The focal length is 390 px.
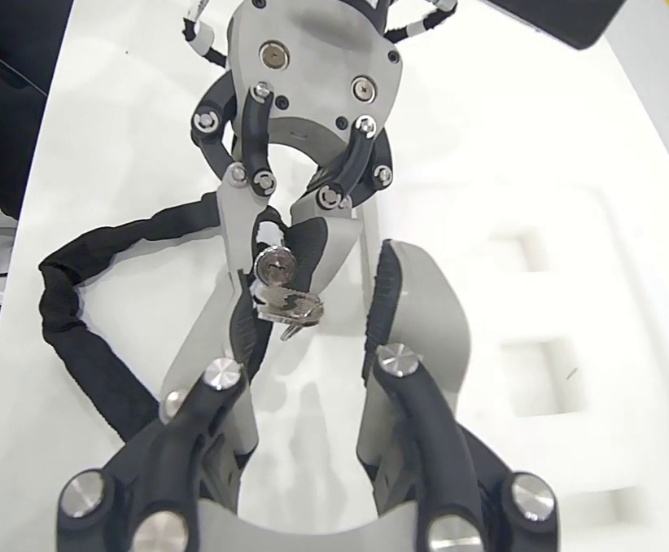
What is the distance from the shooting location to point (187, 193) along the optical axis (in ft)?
1.039

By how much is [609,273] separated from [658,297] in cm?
3.5

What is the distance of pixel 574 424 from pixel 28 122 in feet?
2.056

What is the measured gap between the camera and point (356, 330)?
287mm

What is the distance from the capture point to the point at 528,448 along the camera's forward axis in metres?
0.237

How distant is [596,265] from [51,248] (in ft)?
1.349

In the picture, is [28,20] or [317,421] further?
[28,20]

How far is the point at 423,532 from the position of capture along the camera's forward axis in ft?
0.191

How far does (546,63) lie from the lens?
41.1cm

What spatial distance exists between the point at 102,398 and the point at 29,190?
0.195 metres

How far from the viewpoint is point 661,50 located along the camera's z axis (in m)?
1.419

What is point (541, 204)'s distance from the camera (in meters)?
0.303

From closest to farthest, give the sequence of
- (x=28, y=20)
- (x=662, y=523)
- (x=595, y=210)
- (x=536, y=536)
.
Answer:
(x=536, y=536) < (x=662, y=523) < (x=595, y=210) < (x=28, y=20)

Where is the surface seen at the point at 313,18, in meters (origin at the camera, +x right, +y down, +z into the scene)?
(-0.009, -0.102, 0.151)

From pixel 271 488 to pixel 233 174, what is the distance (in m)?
0.200

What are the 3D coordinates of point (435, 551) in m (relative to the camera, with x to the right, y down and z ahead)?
(0.014, 0.040, 0.055)

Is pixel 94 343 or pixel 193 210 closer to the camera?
pixel 94 343

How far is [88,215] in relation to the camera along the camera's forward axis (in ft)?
0.989

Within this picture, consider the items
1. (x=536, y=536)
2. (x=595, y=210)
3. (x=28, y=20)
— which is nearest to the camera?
(x=536, y=536)

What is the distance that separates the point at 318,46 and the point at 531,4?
89mm

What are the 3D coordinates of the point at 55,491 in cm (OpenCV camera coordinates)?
(-17.8, 13.7, 23.2)

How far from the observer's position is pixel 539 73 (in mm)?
403
